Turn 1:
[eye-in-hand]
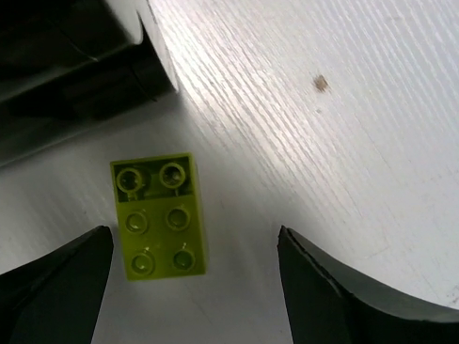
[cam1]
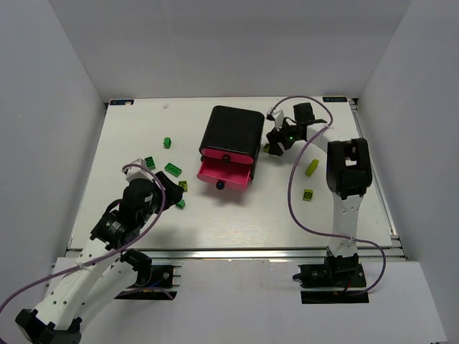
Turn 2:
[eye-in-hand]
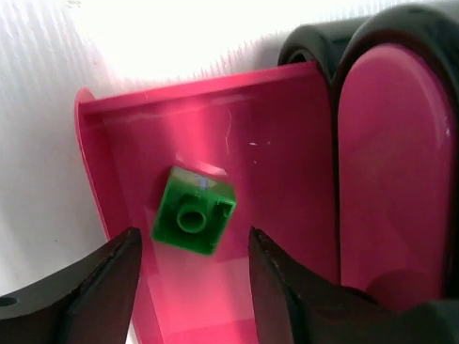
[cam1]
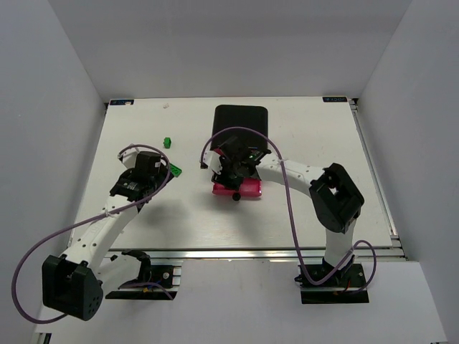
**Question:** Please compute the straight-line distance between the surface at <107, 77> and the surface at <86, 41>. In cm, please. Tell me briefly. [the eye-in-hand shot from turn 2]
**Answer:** About 1.8 cm, straight-line.

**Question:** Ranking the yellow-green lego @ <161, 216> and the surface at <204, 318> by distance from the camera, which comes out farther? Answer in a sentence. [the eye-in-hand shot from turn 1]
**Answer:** The surface at <204, 318> is farther.

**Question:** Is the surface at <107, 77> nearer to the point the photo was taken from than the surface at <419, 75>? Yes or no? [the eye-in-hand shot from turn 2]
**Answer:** No

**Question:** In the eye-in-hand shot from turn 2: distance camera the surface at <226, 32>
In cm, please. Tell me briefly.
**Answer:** 17.8 cm.

